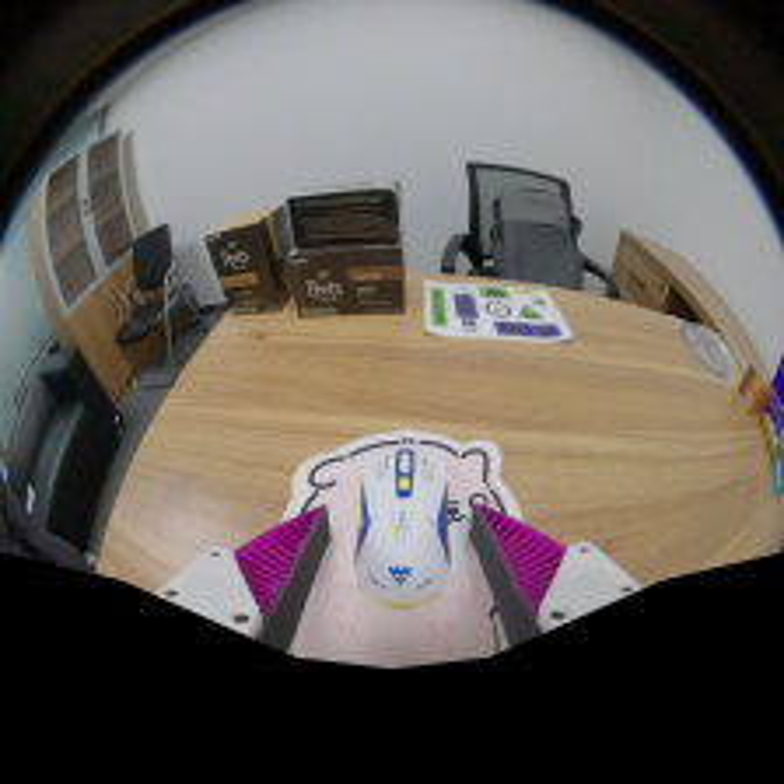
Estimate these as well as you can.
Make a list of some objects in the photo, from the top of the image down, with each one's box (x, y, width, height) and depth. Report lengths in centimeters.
1. black chair: [441, 161, 179, 137], 84.0 cm
2. brown coffee box: [206, 206, 84, 109], 35.7 cm
3. black chair: [116, 224, 90, 164], 122.5 cm
4. brown coffee box: [287, 242, 119, 76], 36.9 cm
5. sticker sheet: [424, 280, 150, 63], 39.7 cm
6. sticker sheet: [284, 430, 238, 238], 15.9 cm
7. white computer mouse: [354, 444, 98, 162], 17.1 cm

